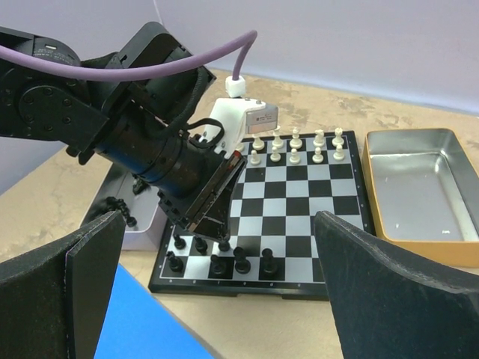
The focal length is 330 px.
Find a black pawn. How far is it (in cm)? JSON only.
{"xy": [242, 265], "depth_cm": 39.7}
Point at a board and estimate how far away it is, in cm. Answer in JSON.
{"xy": [284, 191], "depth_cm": 47.1}
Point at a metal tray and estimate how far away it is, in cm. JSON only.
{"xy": [434, 209], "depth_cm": 41.5}
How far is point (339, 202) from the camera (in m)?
0.438
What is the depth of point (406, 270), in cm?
8.0
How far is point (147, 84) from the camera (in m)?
0.258
